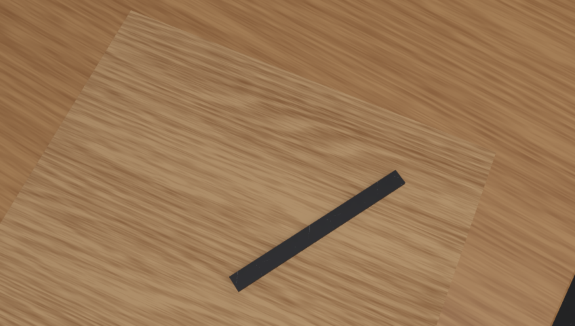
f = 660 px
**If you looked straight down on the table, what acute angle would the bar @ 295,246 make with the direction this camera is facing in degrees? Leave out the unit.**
55

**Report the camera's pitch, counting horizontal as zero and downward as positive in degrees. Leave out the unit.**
69

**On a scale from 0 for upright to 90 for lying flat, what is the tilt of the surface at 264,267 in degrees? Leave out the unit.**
89

